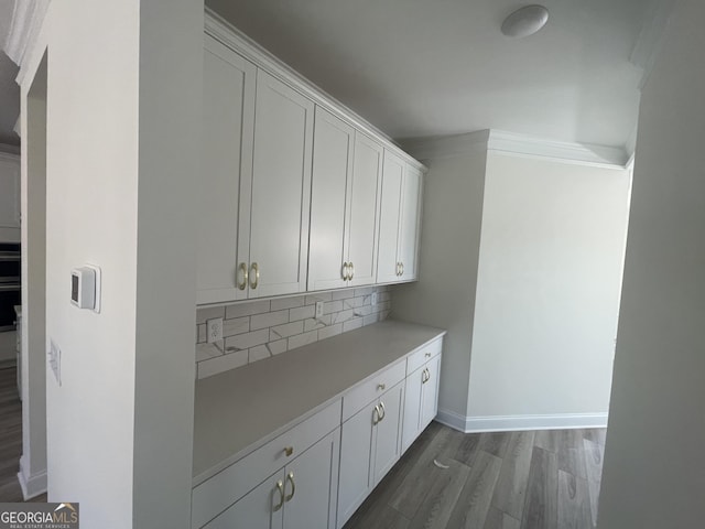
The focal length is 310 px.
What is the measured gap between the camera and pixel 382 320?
305 centimetres

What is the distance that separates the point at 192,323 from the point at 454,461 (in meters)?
2.36

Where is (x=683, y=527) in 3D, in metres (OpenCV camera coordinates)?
(0.81, 0.64, 0.76)

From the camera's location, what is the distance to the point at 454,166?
2738 millimetres

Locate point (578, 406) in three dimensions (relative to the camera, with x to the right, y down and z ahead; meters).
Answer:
(2.08, 1.30, 2.87)

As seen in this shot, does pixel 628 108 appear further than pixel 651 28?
Yes

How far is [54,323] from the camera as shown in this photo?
4.17ft

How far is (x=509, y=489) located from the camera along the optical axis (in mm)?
2088

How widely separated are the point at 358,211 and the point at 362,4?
1021 millimetres

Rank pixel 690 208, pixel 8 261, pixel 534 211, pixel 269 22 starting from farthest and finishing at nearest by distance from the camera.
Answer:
1. pixel 8 261
2. pixel 534 211
3. pixel 269 22
4. pixel 690 208

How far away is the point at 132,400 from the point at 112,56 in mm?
788

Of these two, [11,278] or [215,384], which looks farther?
[11,278]

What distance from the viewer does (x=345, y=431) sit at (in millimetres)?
1549

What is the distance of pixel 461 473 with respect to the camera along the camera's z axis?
7.25 feet

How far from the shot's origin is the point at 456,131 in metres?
2.59

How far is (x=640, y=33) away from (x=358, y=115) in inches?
60.6

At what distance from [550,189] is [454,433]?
7.39ft

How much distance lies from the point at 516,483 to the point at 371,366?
4.61 ft

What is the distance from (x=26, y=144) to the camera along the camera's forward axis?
5.91 ft

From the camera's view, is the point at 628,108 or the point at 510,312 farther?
the point at 510,312

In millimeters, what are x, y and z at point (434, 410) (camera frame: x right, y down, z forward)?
(726, 1291, 2770)

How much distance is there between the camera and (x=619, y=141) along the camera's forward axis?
255cm

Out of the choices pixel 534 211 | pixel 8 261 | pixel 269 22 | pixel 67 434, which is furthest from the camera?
pixel 8 261
